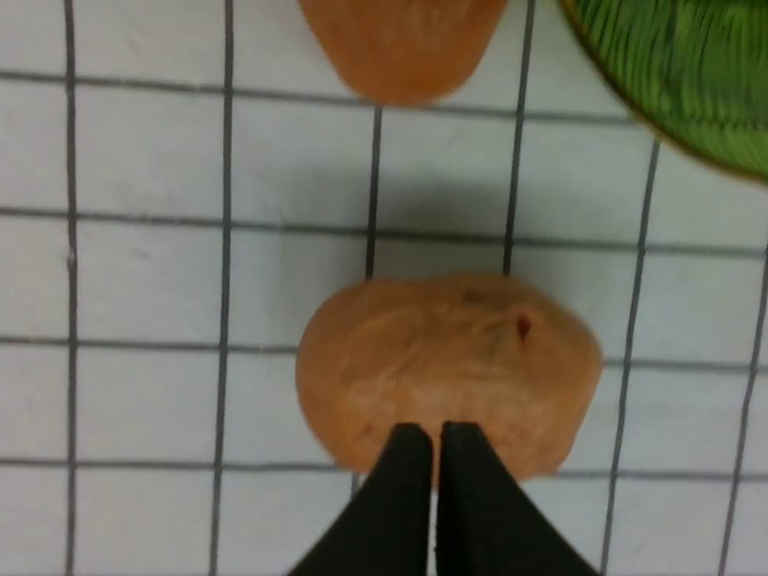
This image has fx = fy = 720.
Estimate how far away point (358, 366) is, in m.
0.191
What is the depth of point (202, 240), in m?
0.237
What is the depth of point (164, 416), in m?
0.244
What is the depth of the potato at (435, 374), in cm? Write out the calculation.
Real size ≈ 8.9 cm
Opposite edges: (296, 368), (598, 381)
Size in pixels = √((598 − 296)² + (381 − 368)²) = 302 px
Distance = focal length × real size ÷ size in pixels = 720 × 8.9 ÷ 302 = 21.2 cm
